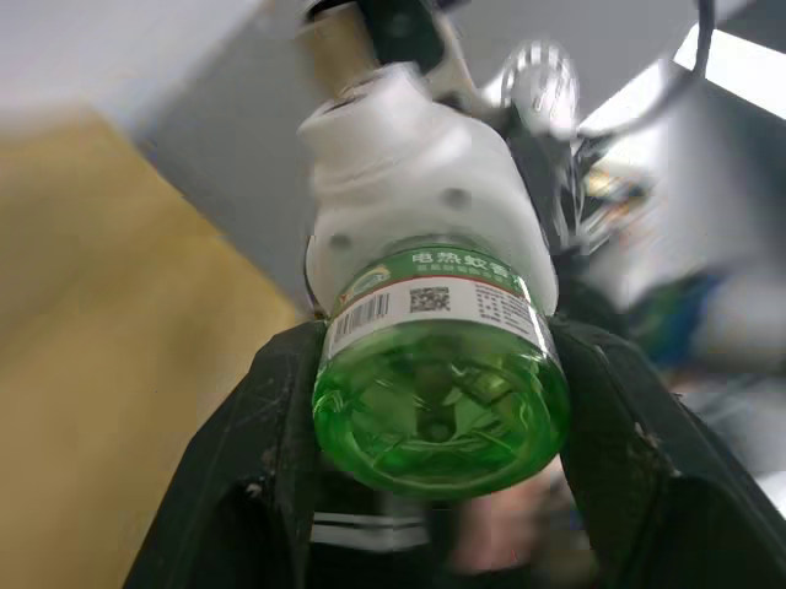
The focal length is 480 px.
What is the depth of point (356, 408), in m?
0.07
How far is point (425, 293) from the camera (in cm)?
7.3
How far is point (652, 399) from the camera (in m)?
0.06
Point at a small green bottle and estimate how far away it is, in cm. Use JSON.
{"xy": [440, 392], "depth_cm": 7.2}
